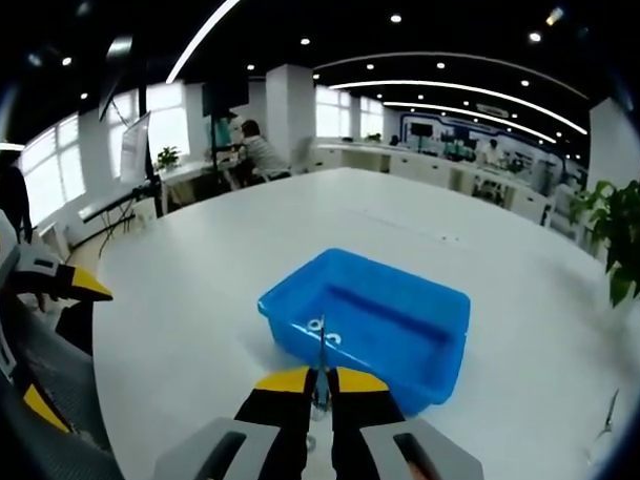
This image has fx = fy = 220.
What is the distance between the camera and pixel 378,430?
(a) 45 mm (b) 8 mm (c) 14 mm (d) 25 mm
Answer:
(a)
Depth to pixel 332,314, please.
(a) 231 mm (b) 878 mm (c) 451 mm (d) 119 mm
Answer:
(a)
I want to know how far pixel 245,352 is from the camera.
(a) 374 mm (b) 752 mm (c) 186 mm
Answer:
(c)
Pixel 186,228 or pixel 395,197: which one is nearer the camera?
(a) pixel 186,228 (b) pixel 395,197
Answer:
(a)
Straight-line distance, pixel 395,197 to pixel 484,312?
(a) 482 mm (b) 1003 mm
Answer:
(a)
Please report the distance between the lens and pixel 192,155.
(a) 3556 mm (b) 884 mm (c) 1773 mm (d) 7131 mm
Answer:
(a)
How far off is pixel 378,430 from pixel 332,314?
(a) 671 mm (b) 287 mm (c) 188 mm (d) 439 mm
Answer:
(c)
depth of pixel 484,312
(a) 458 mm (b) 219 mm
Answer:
(b)
